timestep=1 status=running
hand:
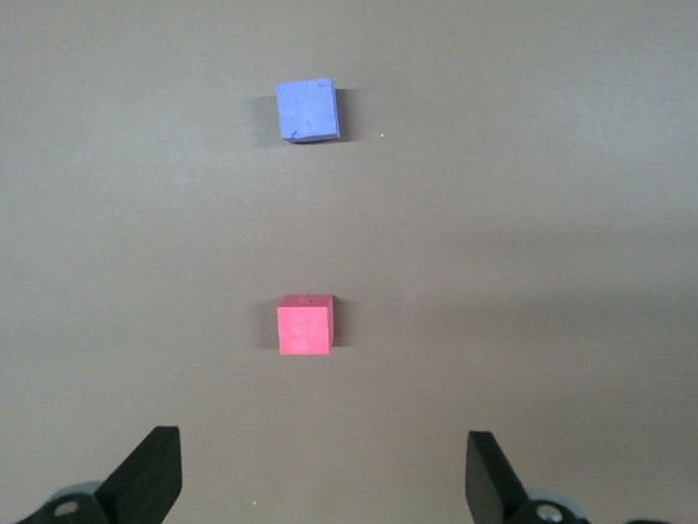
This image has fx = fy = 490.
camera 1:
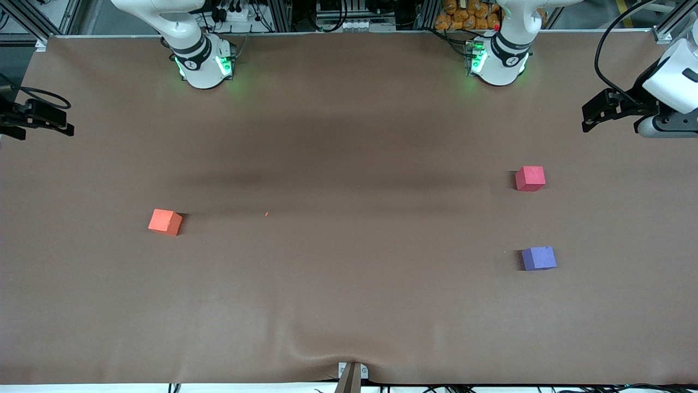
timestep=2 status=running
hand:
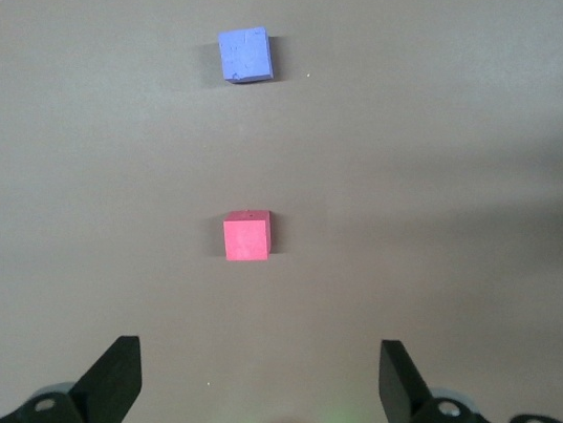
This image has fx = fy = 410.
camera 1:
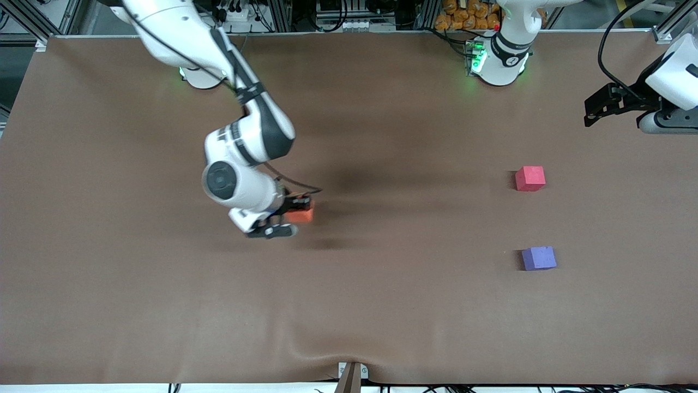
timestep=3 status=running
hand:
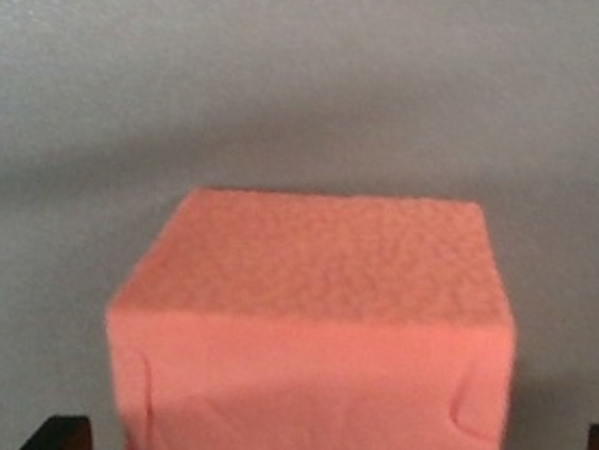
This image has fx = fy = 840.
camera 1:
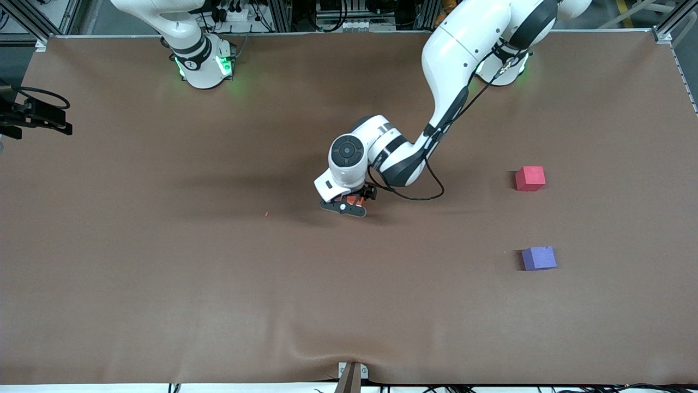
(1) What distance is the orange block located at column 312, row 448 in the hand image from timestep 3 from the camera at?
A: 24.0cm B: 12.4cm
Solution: B: 12.4cm
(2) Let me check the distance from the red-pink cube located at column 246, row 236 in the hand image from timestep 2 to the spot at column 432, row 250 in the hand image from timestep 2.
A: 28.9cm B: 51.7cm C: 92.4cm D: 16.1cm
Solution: A: 28.9cm
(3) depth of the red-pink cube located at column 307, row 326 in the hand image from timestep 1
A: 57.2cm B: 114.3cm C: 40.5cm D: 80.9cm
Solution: A: 57.2cm
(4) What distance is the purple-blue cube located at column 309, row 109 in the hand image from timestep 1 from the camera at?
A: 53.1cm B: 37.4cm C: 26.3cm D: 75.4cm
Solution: A: 53.1cm
